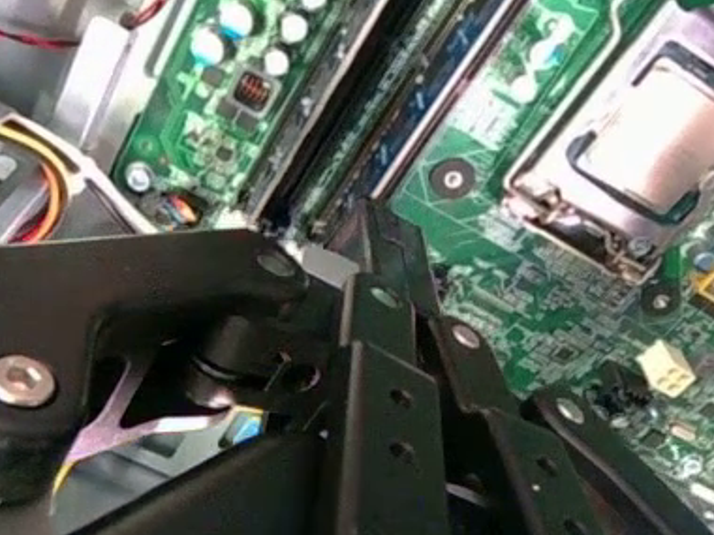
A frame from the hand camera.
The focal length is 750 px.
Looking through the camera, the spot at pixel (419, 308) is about 14 cm away.
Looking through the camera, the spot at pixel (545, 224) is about 21 cm away.
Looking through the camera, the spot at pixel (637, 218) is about 21 cm away.
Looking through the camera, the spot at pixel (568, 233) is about 21 cm away.
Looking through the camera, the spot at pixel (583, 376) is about 24 cm away.
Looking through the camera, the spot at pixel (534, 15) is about 18 cm away.
